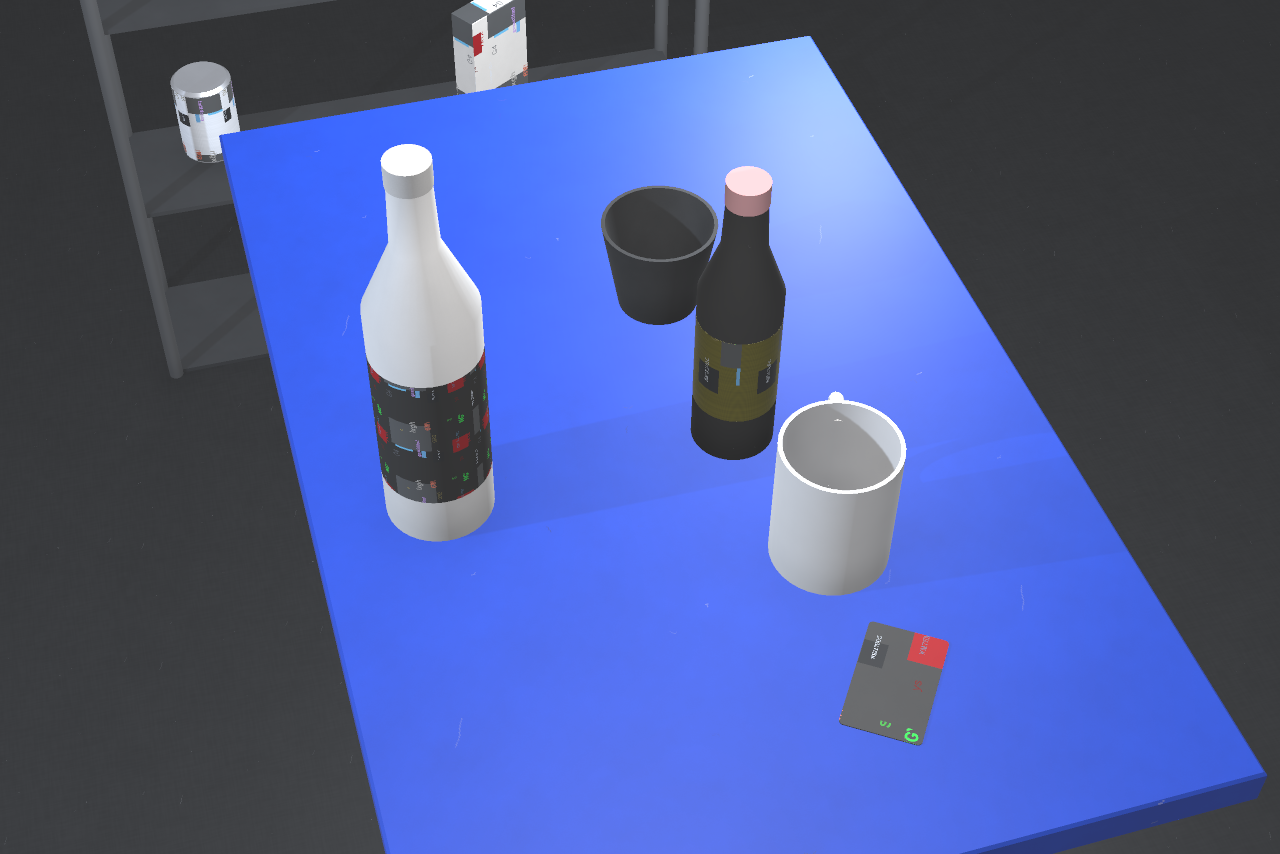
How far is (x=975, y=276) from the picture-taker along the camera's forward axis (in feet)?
8.797

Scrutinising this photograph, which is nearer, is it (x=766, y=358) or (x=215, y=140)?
(x=766, y=358)

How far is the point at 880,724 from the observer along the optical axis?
3.889 feet

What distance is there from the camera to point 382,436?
123.2 centimetres

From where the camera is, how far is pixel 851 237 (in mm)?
1510

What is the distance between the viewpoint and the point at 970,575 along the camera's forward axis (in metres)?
1.270

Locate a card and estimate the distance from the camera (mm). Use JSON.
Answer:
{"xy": [894, 683], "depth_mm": 1207}

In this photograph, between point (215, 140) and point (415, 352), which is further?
point (215, 140)

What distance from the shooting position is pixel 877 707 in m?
1.194

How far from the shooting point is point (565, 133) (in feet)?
5.244

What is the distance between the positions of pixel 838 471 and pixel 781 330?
0.105 m

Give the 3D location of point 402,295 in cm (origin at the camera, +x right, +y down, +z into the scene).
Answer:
(-14.4, -8.0, 113.8)

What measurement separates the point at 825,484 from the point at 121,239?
1699 millimetres

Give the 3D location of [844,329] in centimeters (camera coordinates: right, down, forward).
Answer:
(15.7, -7.5, 143.5)

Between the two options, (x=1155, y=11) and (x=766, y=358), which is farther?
(x=1155, y=11)

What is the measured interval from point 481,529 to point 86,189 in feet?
5.624

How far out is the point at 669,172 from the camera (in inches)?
61.57

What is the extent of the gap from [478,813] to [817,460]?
1.098 ft
